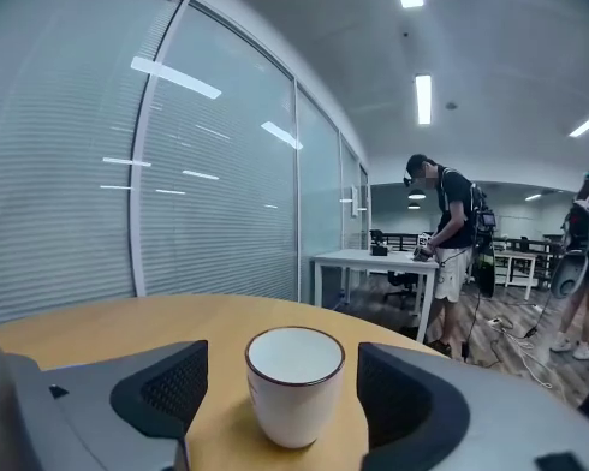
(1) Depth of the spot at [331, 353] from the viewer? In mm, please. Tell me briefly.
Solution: It's about 126 mm away.
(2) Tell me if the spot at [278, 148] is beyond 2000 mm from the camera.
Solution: No.
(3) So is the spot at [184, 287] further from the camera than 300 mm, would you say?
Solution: Yes.
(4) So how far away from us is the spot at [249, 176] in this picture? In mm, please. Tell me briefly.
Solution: 1046 mm, roughly.
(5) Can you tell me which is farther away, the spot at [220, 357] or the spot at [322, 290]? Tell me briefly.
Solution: The spot at [322, 290], by depth.
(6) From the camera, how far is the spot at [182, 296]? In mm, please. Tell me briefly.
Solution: I'd estimate 529 mm.
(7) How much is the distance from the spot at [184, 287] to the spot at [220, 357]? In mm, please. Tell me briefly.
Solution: Roughly 602 mm.
